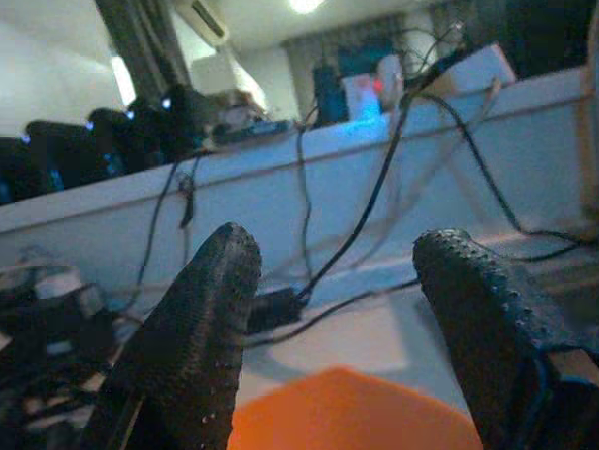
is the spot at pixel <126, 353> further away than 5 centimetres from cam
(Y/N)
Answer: Y.
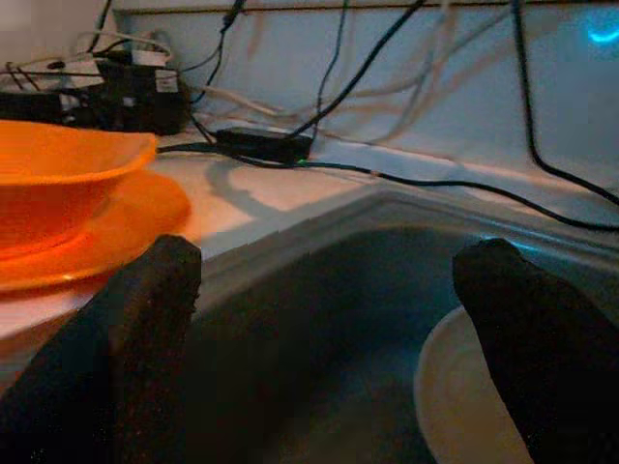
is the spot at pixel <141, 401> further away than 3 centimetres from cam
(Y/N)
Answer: Y.
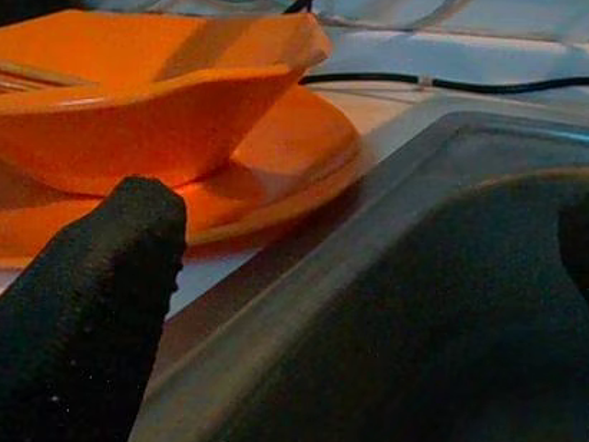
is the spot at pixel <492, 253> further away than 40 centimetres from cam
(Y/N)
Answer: N.
